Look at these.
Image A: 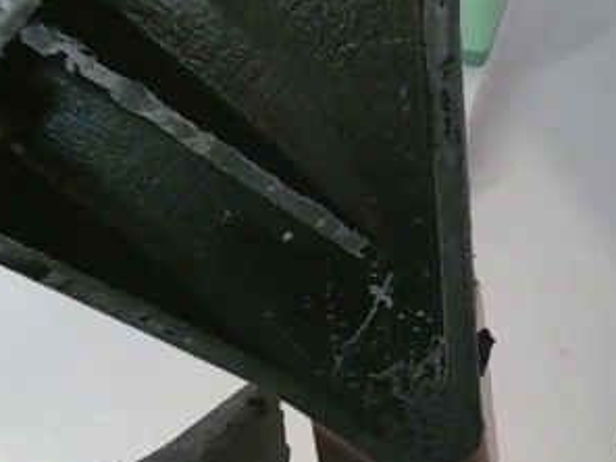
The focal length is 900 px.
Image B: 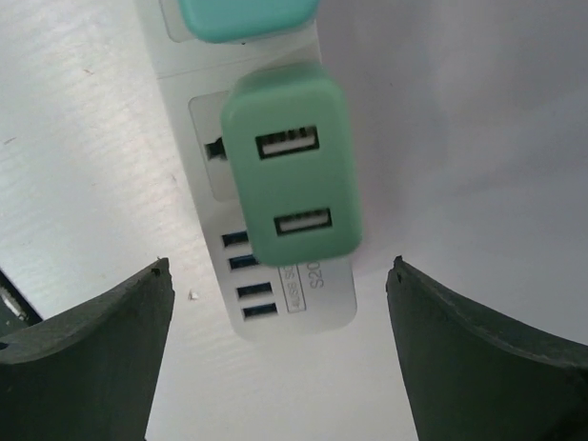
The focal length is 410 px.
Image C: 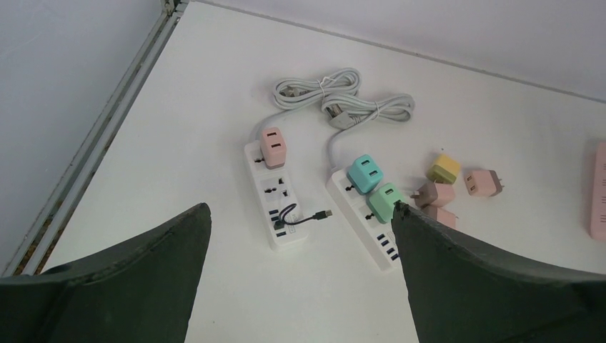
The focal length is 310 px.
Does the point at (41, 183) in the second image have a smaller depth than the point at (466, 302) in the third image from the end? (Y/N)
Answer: N
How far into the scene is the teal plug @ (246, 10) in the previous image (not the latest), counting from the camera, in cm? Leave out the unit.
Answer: 7.3
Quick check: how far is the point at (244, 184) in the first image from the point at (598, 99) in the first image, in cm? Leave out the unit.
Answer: 31.8
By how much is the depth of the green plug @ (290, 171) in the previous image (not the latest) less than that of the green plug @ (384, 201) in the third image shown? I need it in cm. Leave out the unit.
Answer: 31.2
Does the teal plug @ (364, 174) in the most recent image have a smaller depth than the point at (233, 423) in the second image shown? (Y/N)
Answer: N
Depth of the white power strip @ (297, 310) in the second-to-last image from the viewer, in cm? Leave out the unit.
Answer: 15.4
